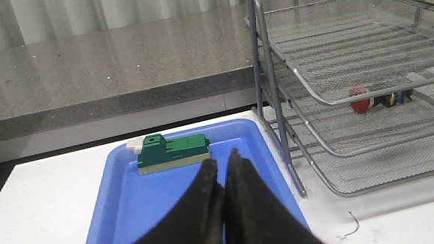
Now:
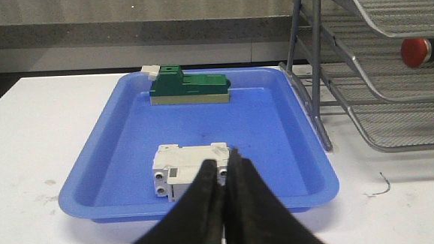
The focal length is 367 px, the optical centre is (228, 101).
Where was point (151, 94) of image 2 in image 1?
[139, 165]
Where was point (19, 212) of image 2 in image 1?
out of view
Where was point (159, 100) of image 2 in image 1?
[147, 170]
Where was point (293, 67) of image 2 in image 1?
[264, 109]
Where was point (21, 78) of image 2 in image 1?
[15, 166]
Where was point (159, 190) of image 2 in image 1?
out of view
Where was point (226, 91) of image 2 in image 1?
[206, 150]
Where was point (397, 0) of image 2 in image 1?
[339, 53]
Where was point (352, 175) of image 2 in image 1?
[326, 218]
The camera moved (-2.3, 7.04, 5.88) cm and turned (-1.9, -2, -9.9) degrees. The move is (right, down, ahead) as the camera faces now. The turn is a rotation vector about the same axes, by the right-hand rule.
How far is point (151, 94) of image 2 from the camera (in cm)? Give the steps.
Same point in image 1: (139, 165)
Lens distortion: small
Without the rotation = (139, 165) rotated by (1.9, 2, 9.9) degrees = (144, 137)
Shift in y = 137 - 94 = 43 px
Pixels from centre = 137 - 101 = 36 px
Depth = (focal length * move down - pixels from centre * move ahead) / shift = (367 * 7.04 - 36 * 5.88) / 43 = (2583.68 - 211.68) / 43 = 2372 / 43 = 55.2 cm
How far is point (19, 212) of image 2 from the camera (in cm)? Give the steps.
Same point in image 1: out of view, so can't triangulate
Estimated depth: about 36.0 cm
